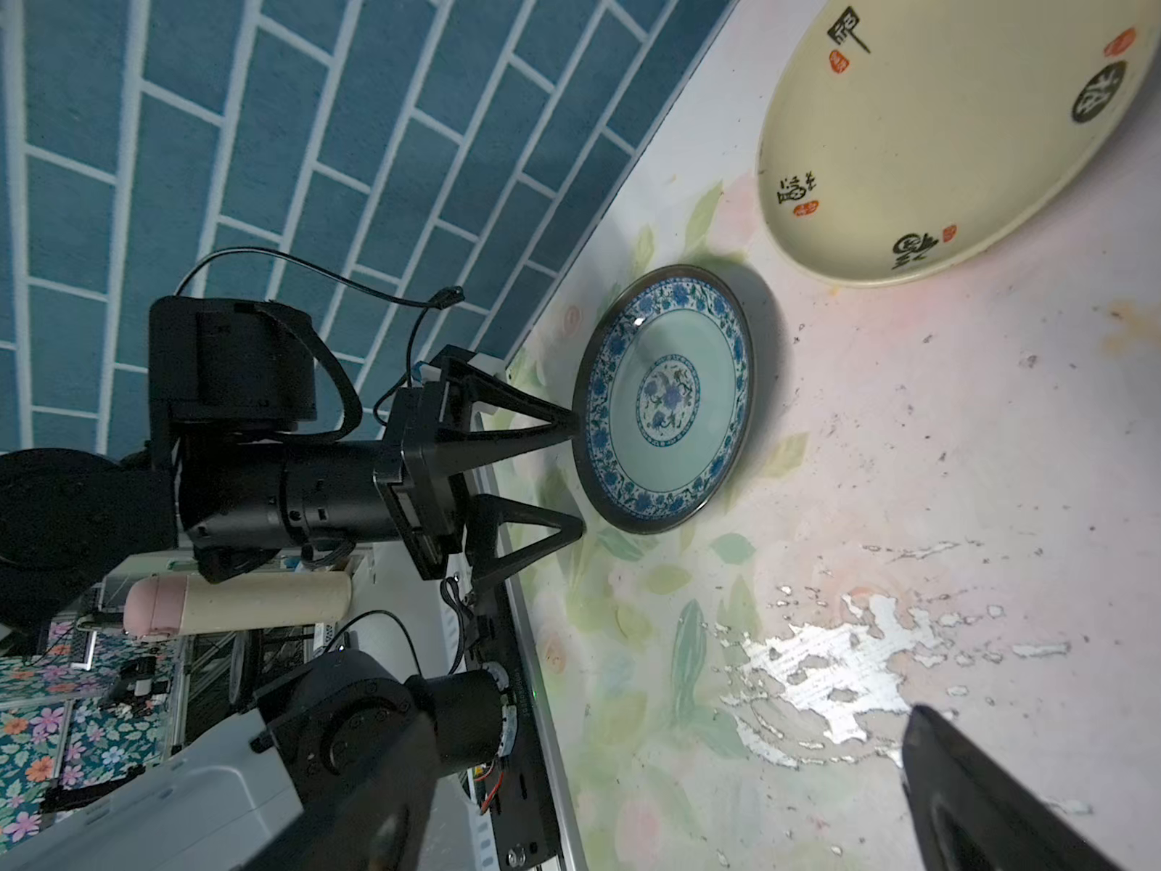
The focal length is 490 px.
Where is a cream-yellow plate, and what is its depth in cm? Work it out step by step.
Location: (948, 136)
Opposite edges: (759, 143), (1104, 143)
Span in the image = 1104 - 759 = 345 px
True span ≈ 14.3 cm
Distance from the camera = focal length * true span / span in the image = 490 * 14.3 / 345 = 20.3 cm
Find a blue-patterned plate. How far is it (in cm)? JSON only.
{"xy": [668, 401], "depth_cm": 29.9}
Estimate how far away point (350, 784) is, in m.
0.074
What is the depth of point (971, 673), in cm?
18.1
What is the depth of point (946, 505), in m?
0.193
